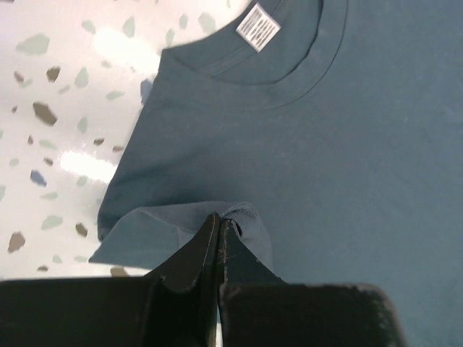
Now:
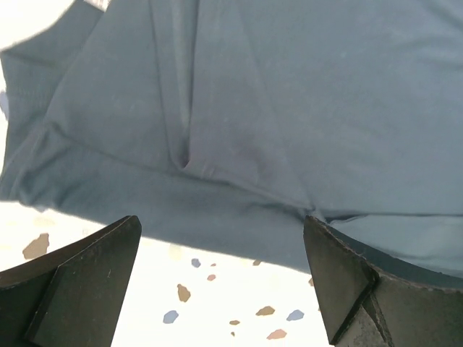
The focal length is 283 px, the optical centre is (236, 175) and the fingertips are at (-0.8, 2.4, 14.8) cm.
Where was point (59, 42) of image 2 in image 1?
[204, 53]
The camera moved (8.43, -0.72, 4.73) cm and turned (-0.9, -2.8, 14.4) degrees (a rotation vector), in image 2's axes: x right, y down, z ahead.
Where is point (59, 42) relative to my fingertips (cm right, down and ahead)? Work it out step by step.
In image 1: (204, 53)
Lens distortion: small
With the camera's turn undone = (204, 53) rotated by (0.9, 2.8, -14.4) degrees = (188, 59)
Disparity in x = 188 - 59 = 129 px
Pixels from centre = 188 - 236 = -48 px
Depth = (focal length × move right - pixels from centre × move ahead) / disparity = (283 × 8.43 - (-48) × 4.73) / 129 = (2385.69 - (-227.04)) / 129 = 2612.73 / 129 = 20.3 cm
Right of the camera ≈ -12.9 cm
Down from the camera ≈ -9.7 cm
Offset = (right, down, depth) - fingertips = (-12.9, -9.7, 20.3) - (-0.8, 2.4, 14.8) = (-12.1, -12.1, 5.5) cm
Is that point where the fingertips would close? no
